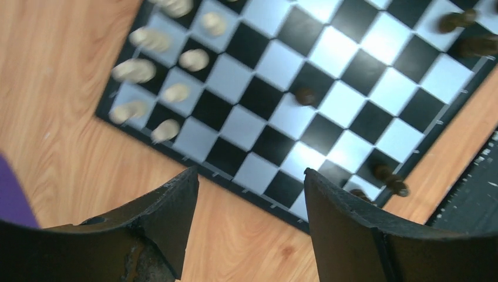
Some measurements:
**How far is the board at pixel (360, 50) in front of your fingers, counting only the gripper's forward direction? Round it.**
4 in

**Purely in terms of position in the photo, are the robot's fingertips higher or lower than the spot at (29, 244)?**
higher

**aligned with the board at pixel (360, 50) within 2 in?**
no

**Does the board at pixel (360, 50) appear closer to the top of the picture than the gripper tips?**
yes

